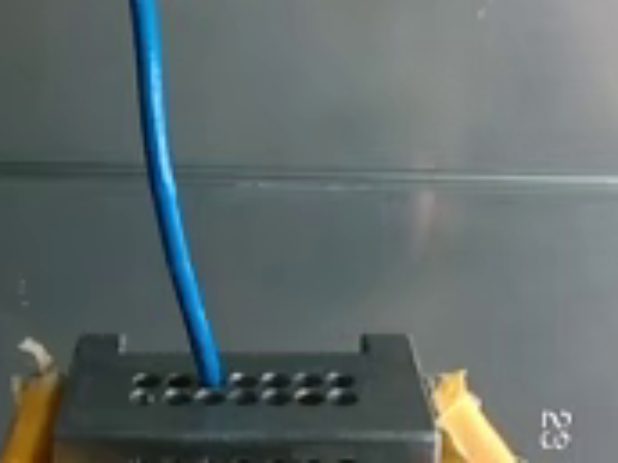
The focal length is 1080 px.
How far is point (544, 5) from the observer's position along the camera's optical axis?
0.224m

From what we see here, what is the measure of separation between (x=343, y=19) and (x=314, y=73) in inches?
0.49

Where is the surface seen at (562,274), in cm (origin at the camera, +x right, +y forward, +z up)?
(5.4, 23.5, -0.9)

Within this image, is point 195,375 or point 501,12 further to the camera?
point 501,12

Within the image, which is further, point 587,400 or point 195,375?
point 587,400

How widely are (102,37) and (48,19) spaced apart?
12 millimetres

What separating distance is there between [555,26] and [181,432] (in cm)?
14.1

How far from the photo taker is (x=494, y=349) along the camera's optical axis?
240 mm

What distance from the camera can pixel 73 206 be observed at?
0.238 m

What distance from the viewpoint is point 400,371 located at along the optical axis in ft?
0.416

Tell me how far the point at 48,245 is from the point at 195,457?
0.442 ft

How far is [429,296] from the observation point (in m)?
0.238

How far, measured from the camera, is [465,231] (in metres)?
0.235

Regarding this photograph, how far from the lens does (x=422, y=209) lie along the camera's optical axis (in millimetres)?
234

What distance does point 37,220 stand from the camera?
23.9 centimetres

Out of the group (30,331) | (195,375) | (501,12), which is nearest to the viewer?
(195,375)

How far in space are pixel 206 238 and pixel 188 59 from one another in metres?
0.039

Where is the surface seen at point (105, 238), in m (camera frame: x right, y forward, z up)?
(-0.045, 0.239, -0.002)

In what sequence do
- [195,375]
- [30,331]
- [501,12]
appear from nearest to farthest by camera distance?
[195,375], [501,12], [30,331]

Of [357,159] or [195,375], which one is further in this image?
[357,159]

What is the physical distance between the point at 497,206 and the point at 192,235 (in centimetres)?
6.6

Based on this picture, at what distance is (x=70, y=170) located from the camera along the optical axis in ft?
0.774

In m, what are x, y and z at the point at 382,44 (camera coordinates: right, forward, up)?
(0.015, 0.227, 0.039)
